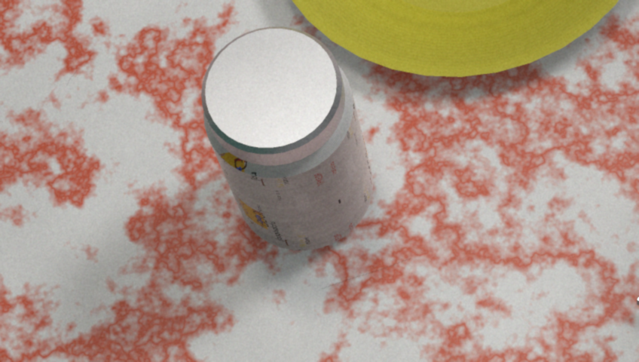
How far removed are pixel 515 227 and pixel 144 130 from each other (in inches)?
7.16

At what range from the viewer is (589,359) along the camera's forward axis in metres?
0.766

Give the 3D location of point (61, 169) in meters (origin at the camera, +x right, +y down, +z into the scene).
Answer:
(-0.122, -0.006, 0.836)

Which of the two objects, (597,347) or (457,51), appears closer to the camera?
(597,347)

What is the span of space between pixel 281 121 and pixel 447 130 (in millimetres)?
131

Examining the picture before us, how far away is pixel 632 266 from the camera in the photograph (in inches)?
30.71

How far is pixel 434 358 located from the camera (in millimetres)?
775

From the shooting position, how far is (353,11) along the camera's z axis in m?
0.836

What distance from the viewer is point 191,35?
2.807 feet

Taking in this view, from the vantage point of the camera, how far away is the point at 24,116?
85.0 cm

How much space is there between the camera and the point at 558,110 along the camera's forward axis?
81.5 centimetres

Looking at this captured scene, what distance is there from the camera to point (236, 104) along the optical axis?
716 mm

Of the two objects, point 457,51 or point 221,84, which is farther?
point 457,51

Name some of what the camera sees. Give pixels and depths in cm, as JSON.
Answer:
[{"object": "jar", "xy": [288, 137], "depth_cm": 70.7}]

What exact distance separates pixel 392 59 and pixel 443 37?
2.7cm

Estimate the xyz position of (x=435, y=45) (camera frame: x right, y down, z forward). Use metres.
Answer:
(0.054, -0.063, 0.822)

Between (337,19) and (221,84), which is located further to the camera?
(337,19)

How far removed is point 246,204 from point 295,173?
5.1cm
